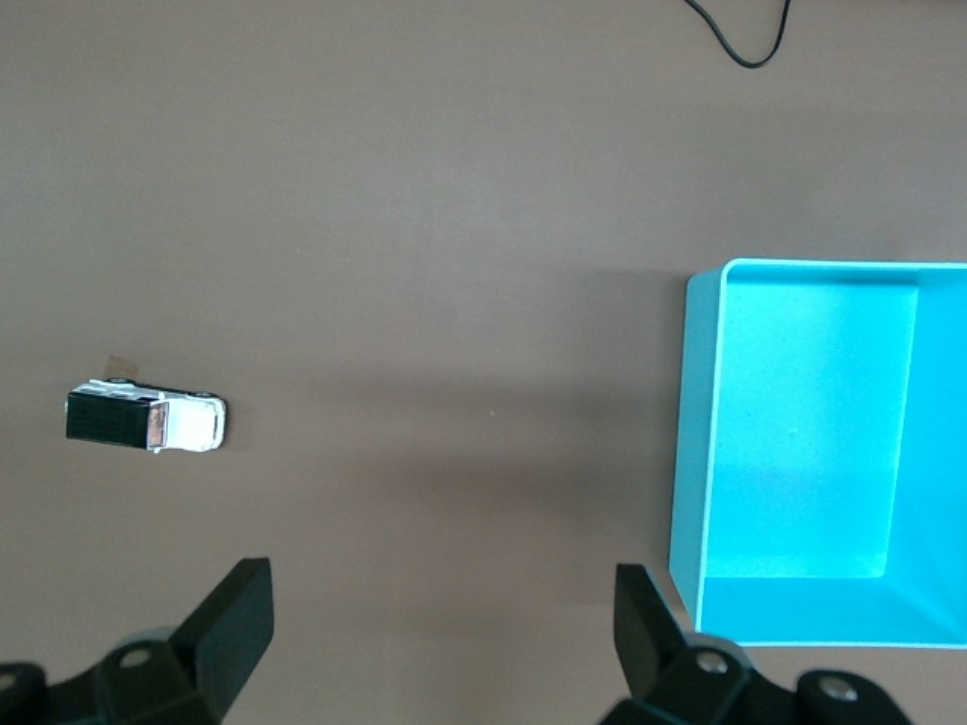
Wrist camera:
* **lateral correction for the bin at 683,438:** right
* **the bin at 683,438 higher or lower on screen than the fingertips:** higher
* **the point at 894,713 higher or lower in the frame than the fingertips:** lower
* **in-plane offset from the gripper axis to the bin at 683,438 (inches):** right: 7.7; down: 2.1
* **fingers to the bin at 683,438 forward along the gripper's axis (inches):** 14.6
